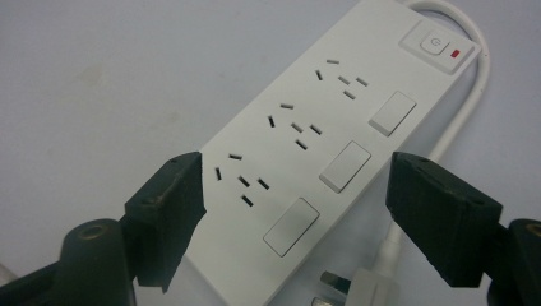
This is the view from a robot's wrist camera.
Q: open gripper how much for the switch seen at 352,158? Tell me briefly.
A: My estimate is 0.5 inches.
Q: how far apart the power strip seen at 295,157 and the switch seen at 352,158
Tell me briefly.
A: Around 1.3 inches.
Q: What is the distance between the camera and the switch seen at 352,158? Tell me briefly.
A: Maybe 6.1 inches.
